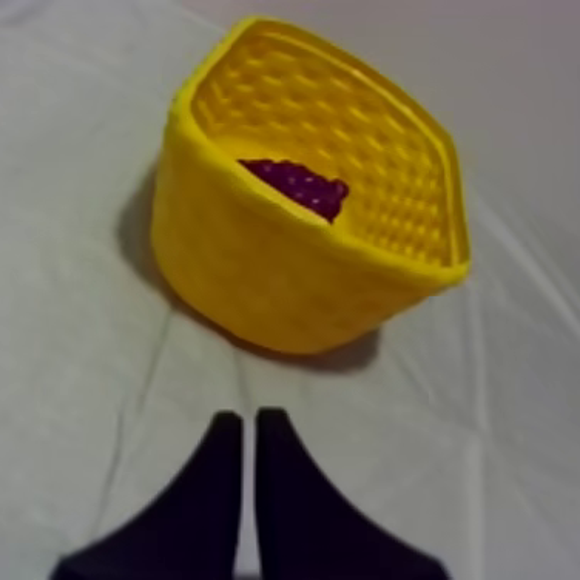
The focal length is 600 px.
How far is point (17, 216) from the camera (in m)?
0.320
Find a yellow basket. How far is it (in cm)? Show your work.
Location: (296, 278)
Endpoints: (171, 108), (431, 294)
Apparent span = √((431 - 171)² + (294 - 108)²) = 320 px
Real span ≈ 15.6 cm
Distance = focal length × real span / apparent span = 600 × 15.6 / 320 = 29.2 cm
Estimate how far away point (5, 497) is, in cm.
22.8
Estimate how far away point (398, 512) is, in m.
0.322
